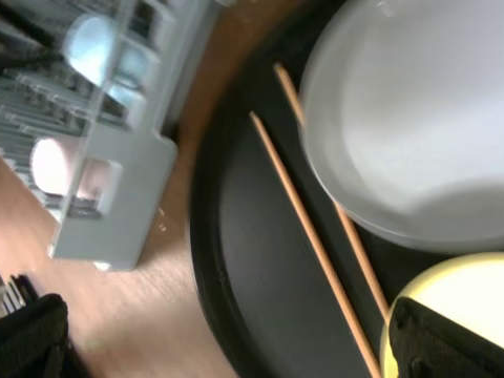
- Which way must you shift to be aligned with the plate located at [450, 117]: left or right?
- For the plate located at [450, 117], it's right.
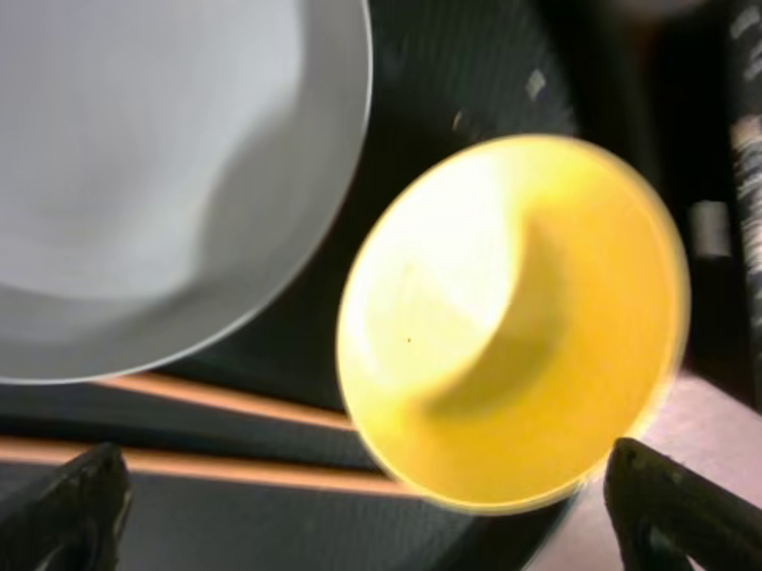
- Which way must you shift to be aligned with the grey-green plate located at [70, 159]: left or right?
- For the grey-green plate located at [70, 159], it's left.
